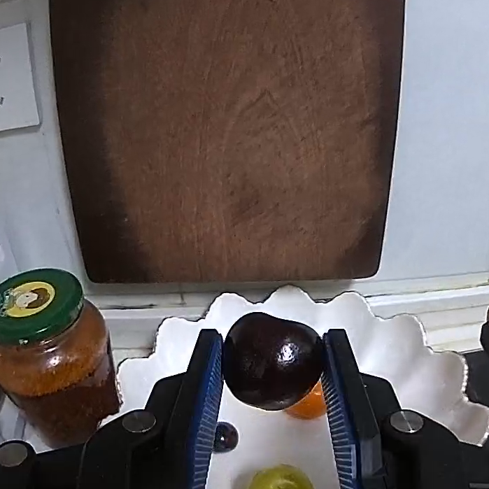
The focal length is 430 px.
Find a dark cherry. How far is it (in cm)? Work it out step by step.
Location: (270, 357)
Edges: (259, 408), (283, 319)
Apparent span = sqrt((283 - 259)**2 + (408 - 319)**2) = 92 px
Physical span ~ 2.5 cm
Distance from the camera = focal length * physical span / apparent span = 430 * 2.5 / 92 = 11.7 cm
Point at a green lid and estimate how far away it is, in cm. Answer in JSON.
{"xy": [37, 303], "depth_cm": 26.7}
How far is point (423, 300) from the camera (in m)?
0.432
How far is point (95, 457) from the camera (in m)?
0.065
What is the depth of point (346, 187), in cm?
34.1
